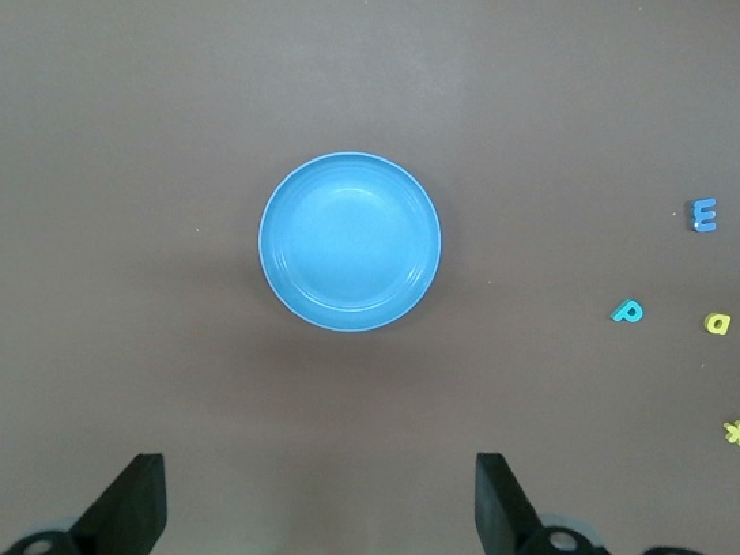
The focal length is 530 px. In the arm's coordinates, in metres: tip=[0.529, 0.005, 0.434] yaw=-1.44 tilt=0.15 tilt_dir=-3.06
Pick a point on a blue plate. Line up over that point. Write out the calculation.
Blue plate: at (348, 225)
Spot straight below the gripper: (347, 230)
Error right in the image ≈ 0.002 m
Error up in the image ≈ 0.005 m
Image right, in the arm's axes = (cos(yaw), sin(yaw)) = (cos(-1.44), sin(-1.44)) = (0.130, -0.991)
Image up, in the arm's axes = (-sin(yaw), cos(yaw)) = (0.991, 0.130)
Move = error right × image right + error up × image up = 0.002 × (0.130, -0.991) + 0.005 × (0.991, 0.130) = (0.005, -0.001) m
Goal = tip + move = (0.529, 0.005) + (0.005, -0.001) = (0.534, 0.004) m
Length of the move = √(0.005² + (-0.001)²) = 0.005 m
Lined up to begin with (within 0.02 m)? 0.005 < 0.02, so yes
